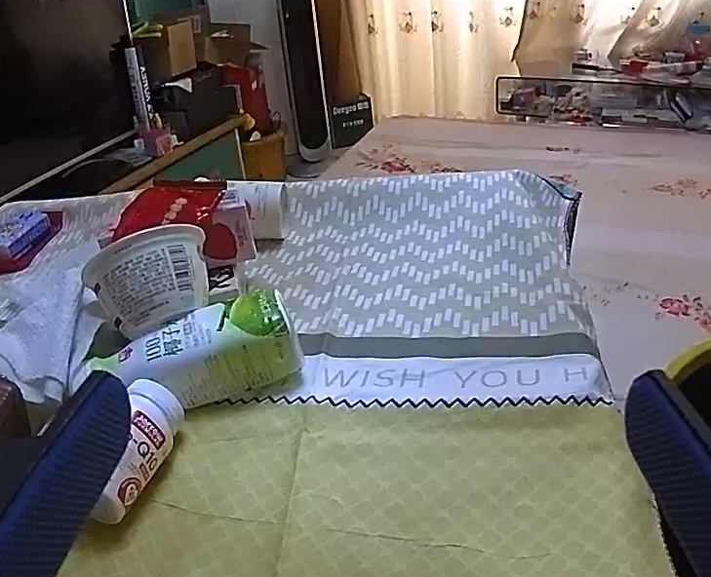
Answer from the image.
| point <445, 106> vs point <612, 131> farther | point <445, 106> |
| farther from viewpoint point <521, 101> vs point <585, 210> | point <521, 101> |
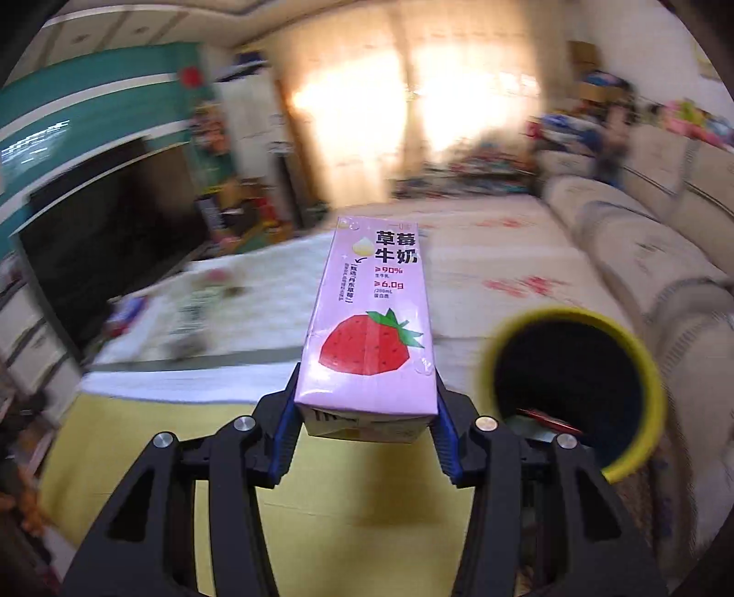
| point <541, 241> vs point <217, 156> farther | point <217, 156> |
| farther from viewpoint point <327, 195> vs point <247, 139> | point <327, 195> |
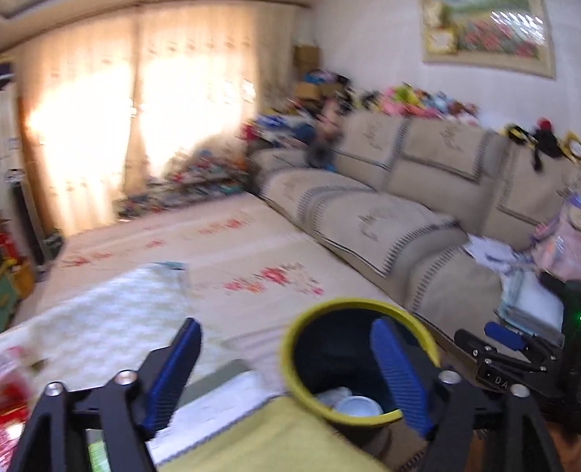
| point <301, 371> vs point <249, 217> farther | point <249, 217> |
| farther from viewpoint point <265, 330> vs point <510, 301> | point <265, 330> |
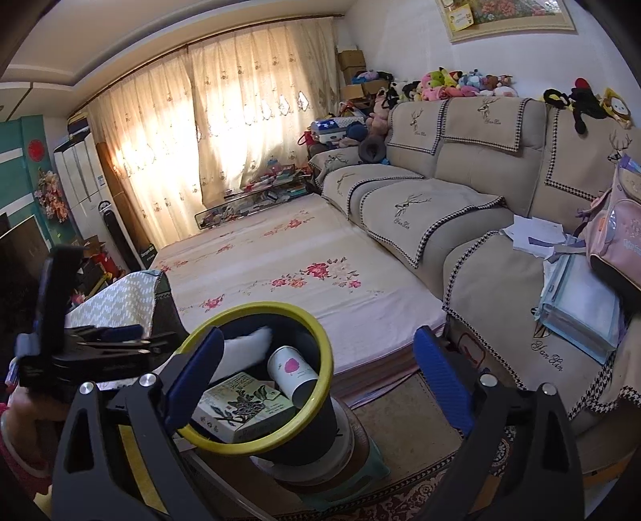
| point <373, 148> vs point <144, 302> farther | point <373, 148> |
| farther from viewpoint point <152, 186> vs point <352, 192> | point <152, 186> |
